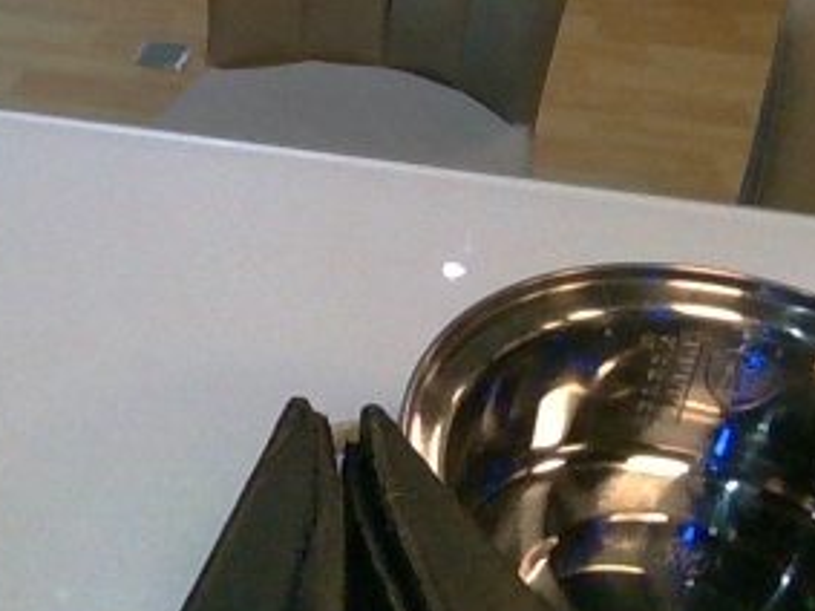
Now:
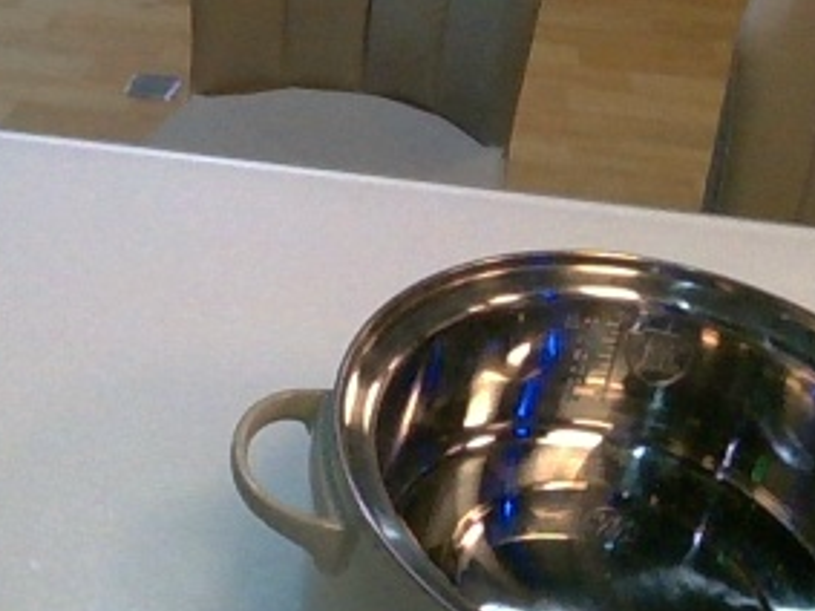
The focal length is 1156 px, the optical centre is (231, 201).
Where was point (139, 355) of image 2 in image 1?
[167, 359]
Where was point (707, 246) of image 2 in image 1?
[768, 246]
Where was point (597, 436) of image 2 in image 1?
[680, 464]
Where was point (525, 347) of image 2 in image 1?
[608, 366]
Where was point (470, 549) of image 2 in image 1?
[534, 583]
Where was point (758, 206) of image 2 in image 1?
[801, 194]
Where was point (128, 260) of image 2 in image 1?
[153, 254]
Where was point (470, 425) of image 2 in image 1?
[538, 447]
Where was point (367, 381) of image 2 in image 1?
[434, 415]
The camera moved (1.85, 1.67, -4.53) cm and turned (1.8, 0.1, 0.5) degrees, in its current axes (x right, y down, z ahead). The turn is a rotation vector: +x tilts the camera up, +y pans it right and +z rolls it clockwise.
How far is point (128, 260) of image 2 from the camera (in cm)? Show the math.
Match in image 1: (153, 254)
Lens distortion: small
With the camera's turn undone = (153, 254) rotated by (-1.8, -0.1, -0.5) degrees = (151, 291)
Parallax in y = 291 - 260 = 31 px
Pixels from centre = 291 - 201 = 90 px
Depth = (focal length * move down - pixels from centre * move ahead) / parallax = (1156 * 1.67 - 90 * (-4.53)) / 31 = (1930.52 - (-407.7)) / 31 = 2338.22 / 31 = 75.4 cm
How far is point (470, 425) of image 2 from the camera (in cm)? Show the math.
Match in image 1: (538, 447)
Lens distortion: small
With the camera's turn undone = (538, 447) rotated by (-1.8, -0.1, -0.5) degrees = (540, 482)
Parallax in x = 540 - 470 = 70 px
Pixels from centre = 540 - 231 = 309 px
Depth = (focal length * move right - pixels from centre * move ahead) / parallax = (1156 * 1.85 - 309 * (-4.53)) / 70 = (2138.6 - (-1399.77)) / 70 = 3538.37 / 70 = 50.5 cm
